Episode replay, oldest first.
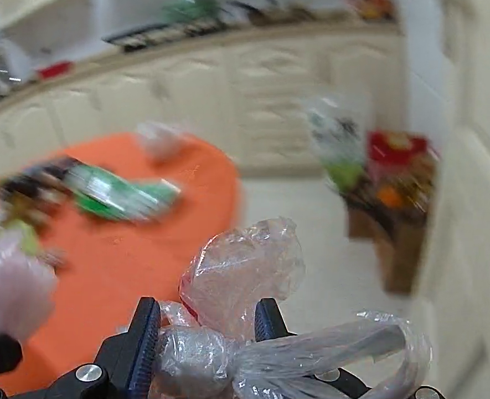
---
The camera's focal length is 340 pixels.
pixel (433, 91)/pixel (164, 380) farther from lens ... Pixel (433, 91)
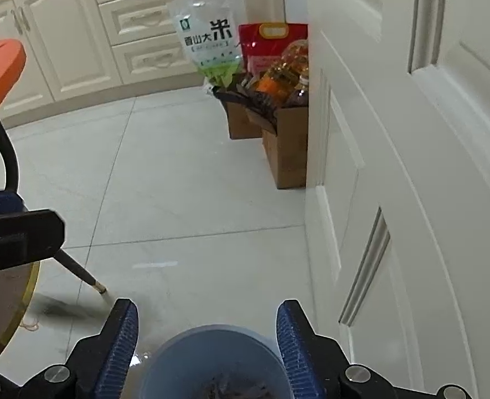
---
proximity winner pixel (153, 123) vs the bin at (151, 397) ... The bin at (151, 397)
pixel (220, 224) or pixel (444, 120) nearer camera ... Pixel (444, 120)
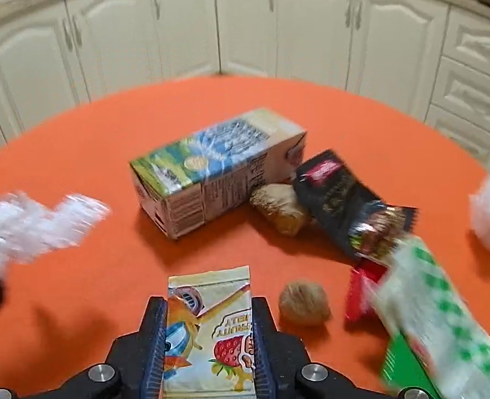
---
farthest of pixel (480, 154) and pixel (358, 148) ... Pixel (480, 154)
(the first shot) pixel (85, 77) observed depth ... 172.2 centimeters
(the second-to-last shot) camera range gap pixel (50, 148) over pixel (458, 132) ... 123.1 centimeters
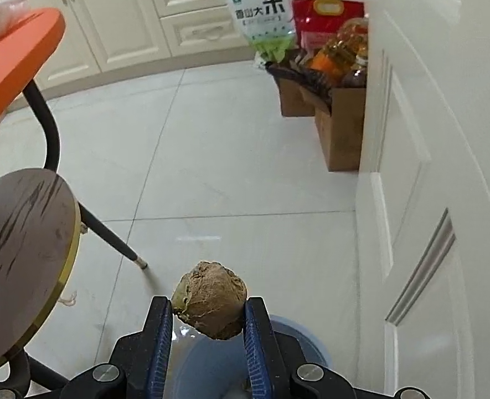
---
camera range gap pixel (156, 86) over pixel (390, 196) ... 100.3 centimeters
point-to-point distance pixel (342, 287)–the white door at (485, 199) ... 63.6 centimeters
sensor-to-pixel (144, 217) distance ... 101.8 centimeters
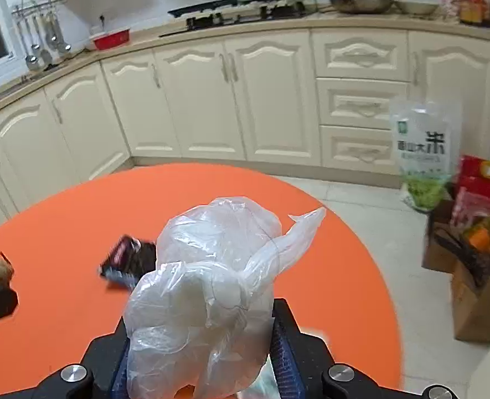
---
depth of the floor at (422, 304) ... 100.3 centimeters
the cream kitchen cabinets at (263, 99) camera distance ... 155.1 centimeters
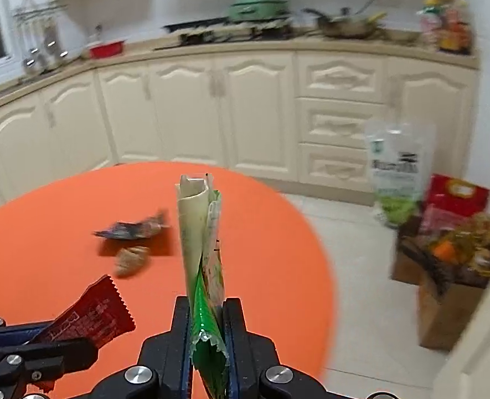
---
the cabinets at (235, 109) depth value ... 165.6 centimeters
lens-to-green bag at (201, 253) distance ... 10.2 centimeters
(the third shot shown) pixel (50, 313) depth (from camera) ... 17.5 centimeters
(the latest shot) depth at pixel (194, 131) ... 180.7 centimeters
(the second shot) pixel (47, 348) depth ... 74.8 centimeters
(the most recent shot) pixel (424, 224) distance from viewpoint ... 113.9 centimeters
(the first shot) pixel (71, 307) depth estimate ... 23.4 centimeters
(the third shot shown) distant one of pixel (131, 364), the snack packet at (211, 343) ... The snack packet at (211, 343)
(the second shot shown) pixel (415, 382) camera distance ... 23.1 centimeters
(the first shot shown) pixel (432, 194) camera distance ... 93.9 centimeters
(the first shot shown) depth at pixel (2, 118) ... 151.1 centimeters
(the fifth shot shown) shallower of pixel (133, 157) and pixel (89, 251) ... Pixel (89, 251)
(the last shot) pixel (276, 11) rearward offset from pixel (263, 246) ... 114.1 centimeters
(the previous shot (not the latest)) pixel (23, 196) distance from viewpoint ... 141.8 centimeters
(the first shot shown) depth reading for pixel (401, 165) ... 117.3 centimeters
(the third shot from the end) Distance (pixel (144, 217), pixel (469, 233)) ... 93.1 centimeters
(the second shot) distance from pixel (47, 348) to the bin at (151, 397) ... 48.4 centimeters
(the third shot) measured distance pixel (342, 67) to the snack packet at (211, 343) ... 157.6 centimeters
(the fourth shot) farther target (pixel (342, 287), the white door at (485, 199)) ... Pixel (342, 287)
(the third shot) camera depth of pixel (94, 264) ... 20.3 centimeters
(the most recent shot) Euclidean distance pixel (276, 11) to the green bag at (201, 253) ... 167.7 centimeters
